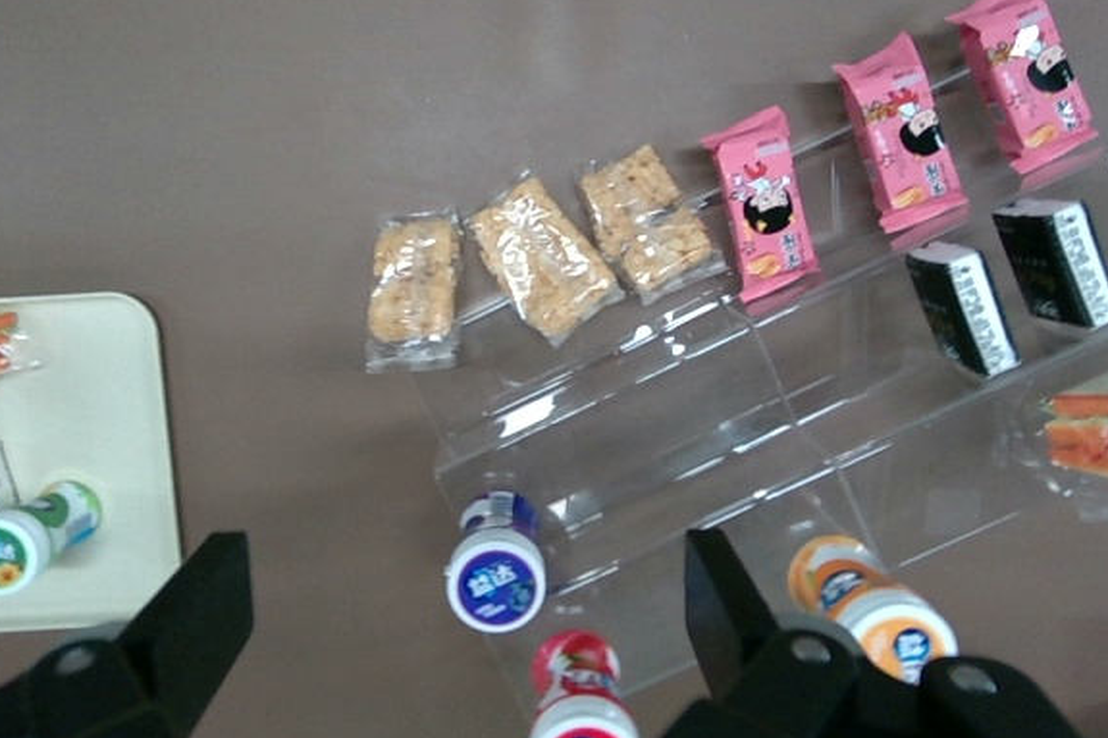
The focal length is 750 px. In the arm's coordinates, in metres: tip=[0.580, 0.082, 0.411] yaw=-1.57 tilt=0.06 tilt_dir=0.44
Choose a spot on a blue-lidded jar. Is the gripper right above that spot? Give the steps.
Blue-lidded jar: at (498, 575)
Where the gripper would land: (524, 317)
Gap right in the picture ≈ -0.013 m
Gap up in the picture ≈ -0.128 m
Picture right, in the arm's axes = (cos(yaw), sin(yaw)) = (cos(-1.57), sin(-1.57)) = (0.001, -1.000)
Picture up, in the arm's axes = (-sin(yaw), cos(yaw)) = (1.000, 0.001)
Move = gap right * picture right + gap up * picture up = -0.013 * (0.001, -1.000) + (-0.128) * (1.000, 0.001) = (-0.128, 0.013) m
Goal = tip + move = (0.580, 0.082) + (-0.128, 0.013) = (0.452, 0.095) m
Length of the move = sqrt((-0.128)^2 + 0.013^2) = 0.129 m
Lined up (within 0.02 m)? 0.129 >= 0.02, so no
